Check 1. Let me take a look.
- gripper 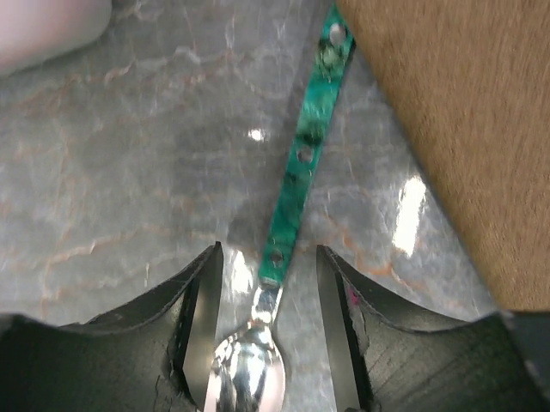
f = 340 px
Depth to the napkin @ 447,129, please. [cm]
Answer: 13 centimeters.
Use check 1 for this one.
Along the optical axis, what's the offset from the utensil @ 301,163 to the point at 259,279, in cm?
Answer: 2 centimeters.
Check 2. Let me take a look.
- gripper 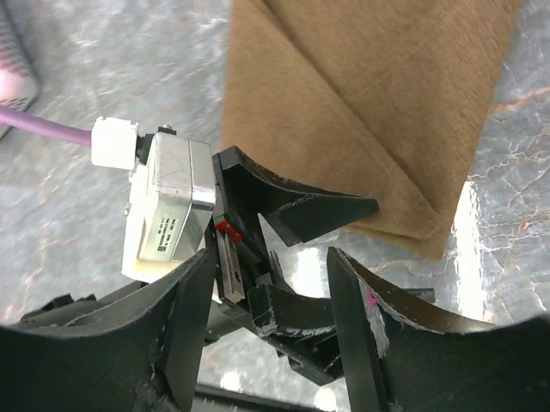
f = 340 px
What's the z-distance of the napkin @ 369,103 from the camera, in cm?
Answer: 28 centimeters.
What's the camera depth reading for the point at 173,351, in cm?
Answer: 9 centimeters.
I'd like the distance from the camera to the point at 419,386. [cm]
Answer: 6 centimeters.
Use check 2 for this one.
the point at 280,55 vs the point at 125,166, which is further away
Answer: The point at 280,55.
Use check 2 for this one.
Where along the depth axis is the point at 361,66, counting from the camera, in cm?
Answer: 28 centimeters.
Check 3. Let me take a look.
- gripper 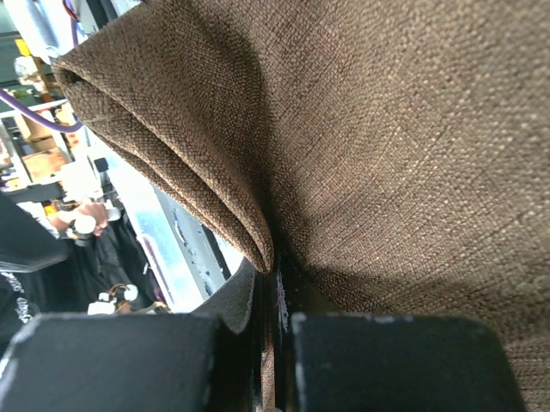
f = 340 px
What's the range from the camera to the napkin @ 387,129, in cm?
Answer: 8 centimeters.
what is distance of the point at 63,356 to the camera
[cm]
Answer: 3 centimeters.
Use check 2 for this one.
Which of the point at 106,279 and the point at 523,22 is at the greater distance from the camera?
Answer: The point at 106,279.
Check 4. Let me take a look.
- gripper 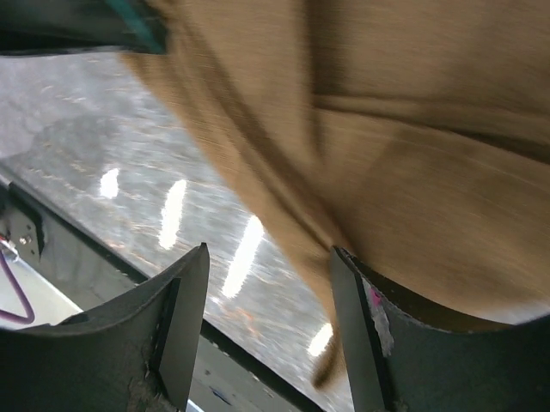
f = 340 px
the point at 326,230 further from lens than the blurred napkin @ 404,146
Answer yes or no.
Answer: Yes.
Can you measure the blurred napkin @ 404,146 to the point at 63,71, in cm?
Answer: 23 centimeters.
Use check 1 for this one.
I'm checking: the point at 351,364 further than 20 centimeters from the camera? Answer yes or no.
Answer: No.
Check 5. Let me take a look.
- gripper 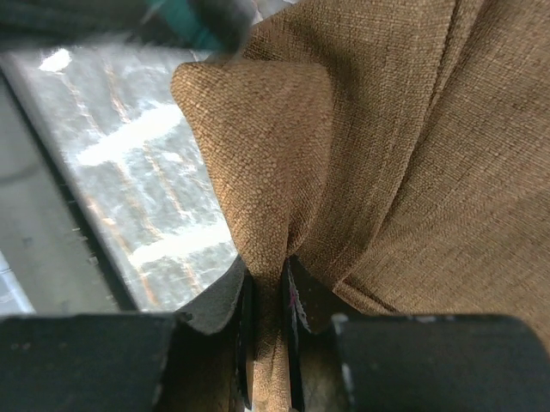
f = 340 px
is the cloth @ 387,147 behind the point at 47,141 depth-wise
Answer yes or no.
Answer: No.
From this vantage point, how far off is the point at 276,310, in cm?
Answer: 11 centimeters.
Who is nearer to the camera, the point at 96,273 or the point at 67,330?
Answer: The point at 67,330.
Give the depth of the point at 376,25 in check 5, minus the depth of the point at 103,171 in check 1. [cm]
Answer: -5 centimeters.
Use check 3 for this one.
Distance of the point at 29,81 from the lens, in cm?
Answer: 328 centimeters.
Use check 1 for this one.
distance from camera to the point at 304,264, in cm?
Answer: 16 centimeters.
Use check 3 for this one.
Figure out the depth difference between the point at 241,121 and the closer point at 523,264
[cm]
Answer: 4 centimeters.
